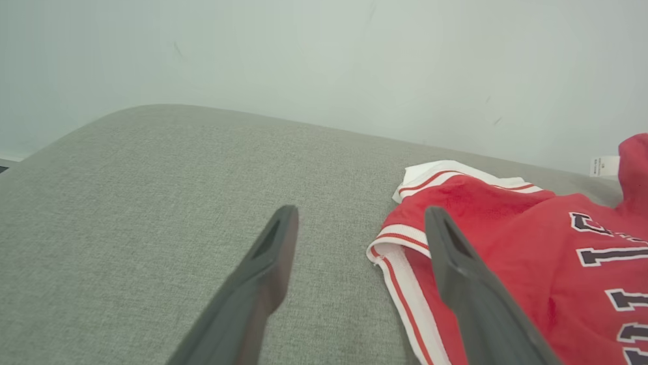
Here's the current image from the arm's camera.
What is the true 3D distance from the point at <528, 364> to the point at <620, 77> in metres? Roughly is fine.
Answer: 0.70 metres.
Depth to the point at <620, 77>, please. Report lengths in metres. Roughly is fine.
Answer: 0.50 metres.
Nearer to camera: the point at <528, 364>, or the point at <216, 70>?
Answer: The point at <528, 364>.
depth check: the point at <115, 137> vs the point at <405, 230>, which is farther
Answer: The point at <115, 137>.
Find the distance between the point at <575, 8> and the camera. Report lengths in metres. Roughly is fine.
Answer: 0.47 metres.
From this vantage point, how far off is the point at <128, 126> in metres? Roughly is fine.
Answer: 0.38 metres.
